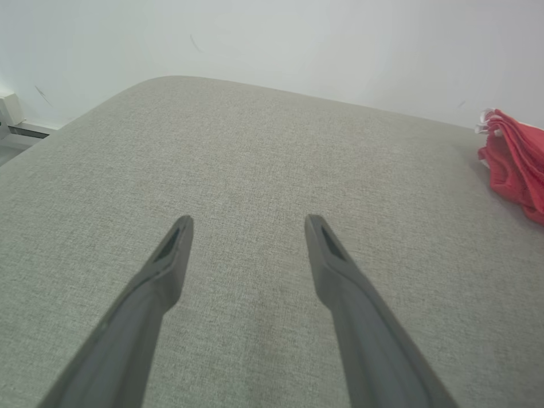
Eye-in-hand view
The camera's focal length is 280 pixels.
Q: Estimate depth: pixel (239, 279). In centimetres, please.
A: 18.4 centimetres
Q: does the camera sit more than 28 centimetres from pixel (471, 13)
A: yes
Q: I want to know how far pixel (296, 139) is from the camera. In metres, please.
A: 0.316 metres
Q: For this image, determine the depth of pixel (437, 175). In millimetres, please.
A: 298 millimetres
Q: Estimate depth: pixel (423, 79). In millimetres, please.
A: 597 millimetres
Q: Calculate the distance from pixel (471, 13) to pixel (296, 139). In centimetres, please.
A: 47.1 centimetres
